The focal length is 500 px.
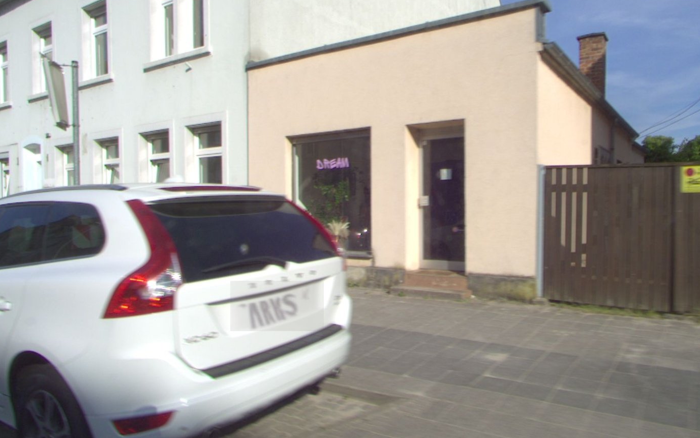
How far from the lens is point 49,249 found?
294 centimetres

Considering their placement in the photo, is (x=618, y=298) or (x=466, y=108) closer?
(x=618, y=298)

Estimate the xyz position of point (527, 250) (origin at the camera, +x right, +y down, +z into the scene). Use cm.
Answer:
(238, 40, 649)

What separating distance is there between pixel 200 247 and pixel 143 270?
306 mm

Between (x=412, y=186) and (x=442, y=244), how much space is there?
2.21m

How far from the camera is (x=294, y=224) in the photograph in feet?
10.9

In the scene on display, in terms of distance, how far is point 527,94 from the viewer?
644 cm

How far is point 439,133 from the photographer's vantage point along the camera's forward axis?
7.66 meters

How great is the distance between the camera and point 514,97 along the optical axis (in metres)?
6.54

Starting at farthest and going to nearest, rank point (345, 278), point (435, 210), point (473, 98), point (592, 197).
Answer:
point (435, 210), point (473, 98), point (592, 197), point (345, 278)

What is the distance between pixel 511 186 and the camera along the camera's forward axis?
21.6 ft

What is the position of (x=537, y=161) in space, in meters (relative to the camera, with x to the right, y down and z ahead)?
(2.47, -0.73, 6.37)

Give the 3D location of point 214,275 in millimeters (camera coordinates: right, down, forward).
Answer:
(-683, 277, 2617)

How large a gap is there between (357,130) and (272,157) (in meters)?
1.87

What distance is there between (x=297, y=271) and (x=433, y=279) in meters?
4.59

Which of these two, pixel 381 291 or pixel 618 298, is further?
pixel 381 291

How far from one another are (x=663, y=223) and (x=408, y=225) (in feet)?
11.5

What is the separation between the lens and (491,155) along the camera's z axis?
6770 millimetres

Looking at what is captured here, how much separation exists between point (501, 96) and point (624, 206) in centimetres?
213

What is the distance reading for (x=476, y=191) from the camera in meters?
6.94

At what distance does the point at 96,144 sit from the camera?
13.3 meters

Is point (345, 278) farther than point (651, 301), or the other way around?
point (651, 301)

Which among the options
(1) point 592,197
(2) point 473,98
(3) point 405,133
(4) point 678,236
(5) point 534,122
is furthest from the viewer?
(3) point 405,133
